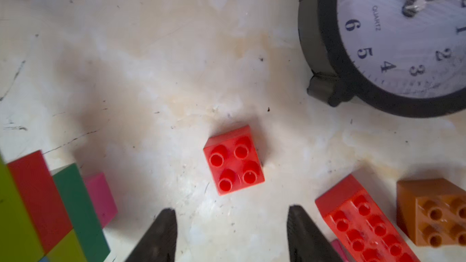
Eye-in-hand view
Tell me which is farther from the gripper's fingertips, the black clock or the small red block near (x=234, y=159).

black clock

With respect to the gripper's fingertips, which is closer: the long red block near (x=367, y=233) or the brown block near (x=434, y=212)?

long red block

